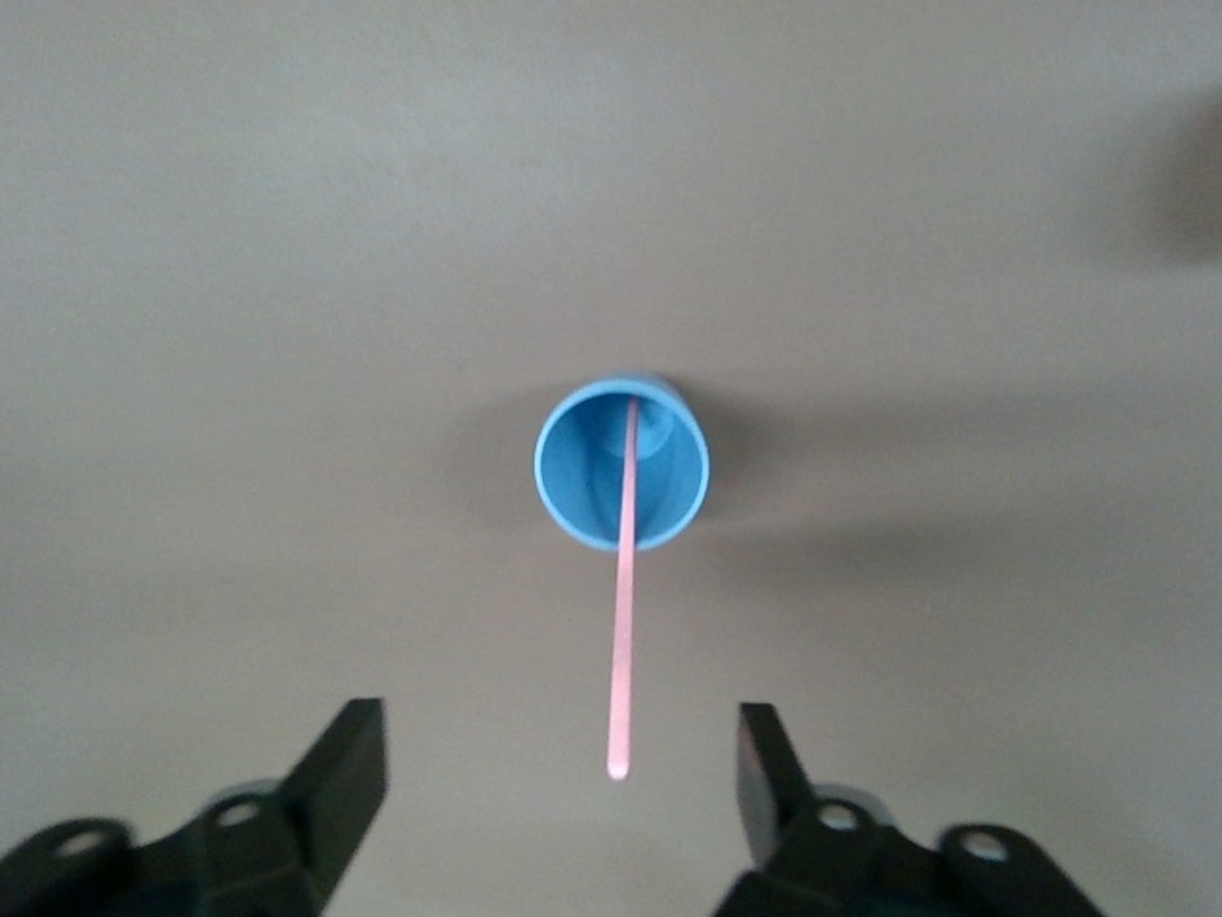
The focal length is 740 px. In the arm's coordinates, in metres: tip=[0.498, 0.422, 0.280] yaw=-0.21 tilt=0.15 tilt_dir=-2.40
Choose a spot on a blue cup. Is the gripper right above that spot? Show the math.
Blue cup: pixel (579, 453)
Spot straight below the gripper: (621, 503)
Gap right in the image ≈ -0.030 m
Gap up in the image ≈ 0.002 m
Image right, in the arm's axes = (cos(yaw), sin(yaw)) = (cos(-0.21), sin(-0.21)) = (0.978, -0.208)
Image up, in the arm's axes = (-sin(yaw), cos(yaw)) = (0.208, 0.978)
Move = gap right * image right + gap up * image up = -0.030 * (0.978, -0.208) + 0.002 * (0.208, 0.978) = (-0.029, 0.008) m
Target = tip + move = (0.498, 0.422) + (-0.029, 0.008) = (0.469, 0.430) m
Length of the move = sqrt((-0.029)^2 + 0.008^2) = 0.030 m
Lined up (within 0.02 m)? 0.030 >= 0.02, so no
